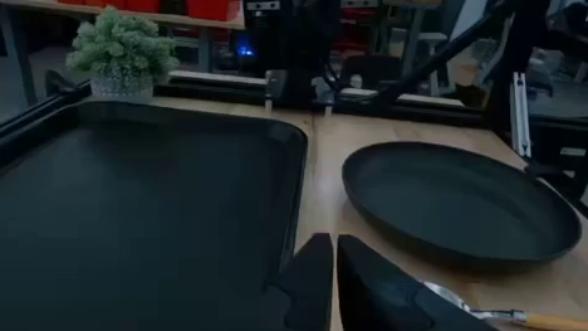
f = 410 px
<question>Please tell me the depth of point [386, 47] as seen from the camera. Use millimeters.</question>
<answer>The depth is 3149 mm.</answer>
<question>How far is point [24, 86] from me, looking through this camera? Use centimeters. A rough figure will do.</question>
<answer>About 258 cm.</answer>
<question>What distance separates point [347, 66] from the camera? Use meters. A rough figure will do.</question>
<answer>That's 2.60 m.</answer>
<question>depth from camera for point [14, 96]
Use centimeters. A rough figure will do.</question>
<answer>About 296 cm.</answer>
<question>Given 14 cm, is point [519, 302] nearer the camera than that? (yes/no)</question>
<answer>No.</answer>
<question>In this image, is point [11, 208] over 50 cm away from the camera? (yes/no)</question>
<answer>No.</answer>
